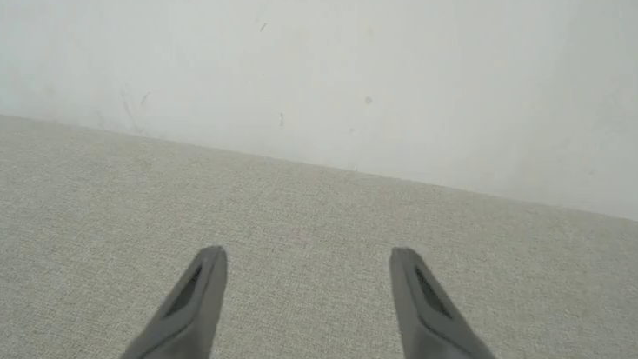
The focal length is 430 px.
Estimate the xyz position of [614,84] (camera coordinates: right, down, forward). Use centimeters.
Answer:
(35.3, -11.3, 51.6)

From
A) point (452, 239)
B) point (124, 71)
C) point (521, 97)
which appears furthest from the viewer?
point (124, 71)

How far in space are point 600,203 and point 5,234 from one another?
0.689 m

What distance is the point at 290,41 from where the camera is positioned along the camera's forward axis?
57.9 cm

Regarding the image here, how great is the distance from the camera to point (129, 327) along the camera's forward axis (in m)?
0.263

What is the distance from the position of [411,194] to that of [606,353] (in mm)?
219

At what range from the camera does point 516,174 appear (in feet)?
1.960

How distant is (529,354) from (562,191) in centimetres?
38.9

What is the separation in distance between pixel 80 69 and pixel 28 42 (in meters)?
0.094

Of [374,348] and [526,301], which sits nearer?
[374,348]

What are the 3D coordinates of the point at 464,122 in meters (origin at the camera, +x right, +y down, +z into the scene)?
(0.193, -0.075, 0.580)

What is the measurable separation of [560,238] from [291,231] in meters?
0.254

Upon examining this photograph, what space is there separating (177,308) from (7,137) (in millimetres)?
540

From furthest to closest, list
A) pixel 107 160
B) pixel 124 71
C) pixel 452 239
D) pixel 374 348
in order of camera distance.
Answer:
pixel 124 71 > pixel 107 160 > pixel 452 239 > pixel 374 348

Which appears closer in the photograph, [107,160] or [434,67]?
[107,160]

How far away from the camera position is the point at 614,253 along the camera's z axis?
39.4cm

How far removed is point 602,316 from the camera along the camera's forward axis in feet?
1.027

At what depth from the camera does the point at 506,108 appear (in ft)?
1.832

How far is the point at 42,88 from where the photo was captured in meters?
0.710

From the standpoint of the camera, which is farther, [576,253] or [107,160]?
[107,160]

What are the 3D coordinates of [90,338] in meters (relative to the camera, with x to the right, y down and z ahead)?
(-0.141, 0.098, 0.255)

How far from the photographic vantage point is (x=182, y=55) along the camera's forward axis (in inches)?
24.57

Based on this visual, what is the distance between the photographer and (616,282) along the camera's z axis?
0.354m
